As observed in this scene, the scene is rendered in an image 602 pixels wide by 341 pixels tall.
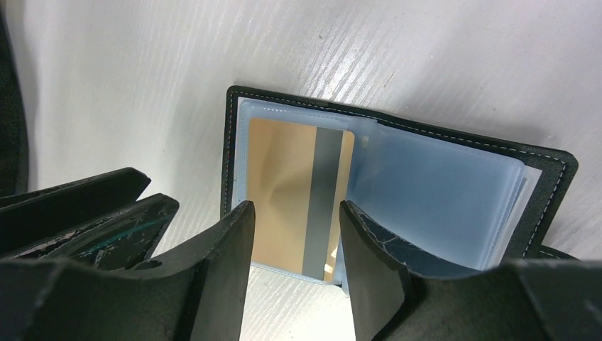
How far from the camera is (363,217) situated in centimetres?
11.7

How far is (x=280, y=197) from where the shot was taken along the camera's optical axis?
0.17 metres

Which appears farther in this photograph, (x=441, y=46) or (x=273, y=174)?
(x=273, y=174)

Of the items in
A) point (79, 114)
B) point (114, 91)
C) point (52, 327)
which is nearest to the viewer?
point (52, 327)

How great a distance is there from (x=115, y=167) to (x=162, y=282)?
0.713 ft

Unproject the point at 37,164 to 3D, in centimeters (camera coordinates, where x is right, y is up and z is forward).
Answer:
(-23.5, 0.6, 27.3)

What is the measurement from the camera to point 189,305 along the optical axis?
0.203 ft

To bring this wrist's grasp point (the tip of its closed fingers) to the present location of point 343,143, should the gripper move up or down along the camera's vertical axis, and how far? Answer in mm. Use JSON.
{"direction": "up", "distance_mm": 30}

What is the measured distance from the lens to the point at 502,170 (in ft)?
0.37

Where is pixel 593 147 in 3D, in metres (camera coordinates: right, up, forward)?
(0.114, 0.009, 0.118)

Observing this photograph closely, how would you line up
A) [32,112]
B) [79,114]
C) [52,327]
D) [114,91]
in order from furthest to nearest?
[32,112]
[79,114]
[114,91]
[52,327]

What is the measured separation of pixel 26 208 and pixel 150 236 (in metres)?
0.05

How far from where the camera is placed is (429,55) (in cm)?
13.1

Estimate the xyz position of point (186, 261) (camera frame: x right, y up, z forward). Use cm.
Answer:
(-2.8, -2.2, 7.6)

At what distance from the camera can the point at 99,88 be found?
0.702 ft

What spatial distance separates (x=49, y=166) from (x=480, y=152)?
1.065ft

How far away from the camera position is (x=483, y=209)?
11.9cm

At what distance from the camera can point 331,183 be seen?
5.97 inches

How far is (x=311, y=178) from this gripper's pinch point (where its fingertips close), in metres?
0.02

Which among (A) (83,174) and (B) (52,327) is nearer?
(B) (52,327)

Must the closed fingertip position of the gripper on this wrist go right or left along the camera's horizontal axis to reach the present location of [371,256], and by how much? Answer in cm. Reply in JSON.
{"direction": "right", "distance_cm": 2.1}

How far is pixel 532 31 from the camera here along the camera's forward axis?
0.12m

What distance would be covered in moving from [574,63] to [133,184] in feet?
0.66

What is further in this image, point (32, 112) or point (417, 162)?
point (32, 112)

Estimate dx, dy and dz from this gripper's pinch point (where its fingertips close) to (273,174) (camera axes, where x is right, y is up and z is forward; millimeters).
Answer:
(-12, 15, 13)

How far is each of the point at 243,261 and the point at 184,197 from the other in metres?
0.11

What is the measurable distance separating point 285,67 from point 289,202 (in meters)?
0.07
